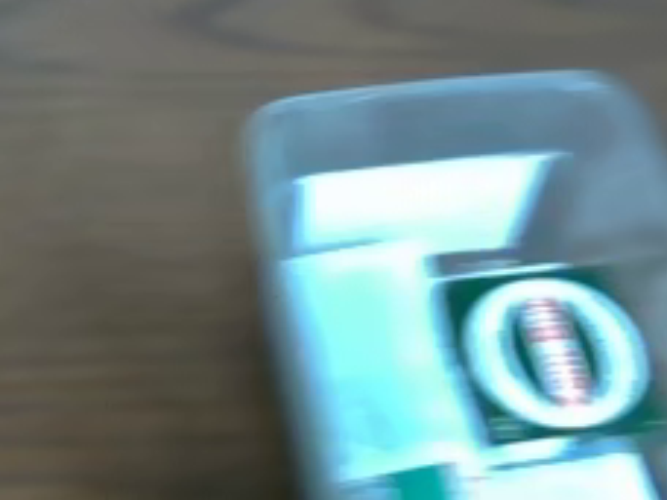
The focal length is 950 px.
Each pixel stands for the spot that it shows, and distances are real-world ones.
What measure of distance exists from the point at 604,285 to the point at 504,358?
2.07 inches

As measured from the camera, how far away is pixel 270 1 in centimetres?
49.6

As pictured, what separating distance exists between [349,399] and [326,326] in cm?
2.6

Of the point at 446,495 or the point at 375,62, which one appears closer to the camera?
the point at 446,495

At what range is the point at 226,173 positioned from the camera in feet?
1.393

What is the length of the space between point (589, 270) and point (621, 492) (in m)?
0.079

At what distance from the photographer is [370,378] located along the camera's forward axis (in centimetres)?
29.8

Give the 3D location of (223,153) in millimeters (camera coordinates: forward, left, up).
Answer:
(431, 50, 43)

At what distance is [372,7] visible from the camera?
1.642 feet

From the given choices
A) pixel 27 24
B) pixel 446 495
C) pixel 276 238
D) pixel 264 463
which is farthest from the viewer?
pixel 27 24

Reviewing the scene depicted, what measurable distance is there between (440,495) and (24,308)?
0.188m

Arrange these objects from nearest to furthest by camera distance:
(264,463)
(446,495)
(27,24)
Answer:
(446,495) < (264,463) < (27,24)

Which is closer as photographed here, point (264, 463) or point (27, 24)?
point (264, 463)

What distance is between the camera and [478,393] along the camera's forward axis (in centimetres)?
30.7

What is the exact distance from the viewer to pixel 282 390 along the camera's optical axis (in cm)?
36.4

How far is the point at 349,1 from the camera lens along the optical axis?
502 millimetres

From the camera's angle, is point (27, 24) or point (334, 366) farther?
point (27, 24)

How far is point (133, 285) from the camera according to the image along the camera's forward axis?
1.266 feet

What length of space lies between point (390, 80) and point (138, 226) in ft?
0.485

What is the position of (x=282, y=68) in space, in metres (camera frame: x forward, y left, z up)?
(0.468, 0.025, 0.087)

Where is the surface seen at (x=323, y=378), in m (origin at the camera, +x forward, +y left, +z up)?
(0.299, 0.004, -0.041)

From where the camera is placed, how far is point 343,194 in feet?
1.121

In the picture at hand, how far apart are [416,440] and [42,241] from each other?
191 mm
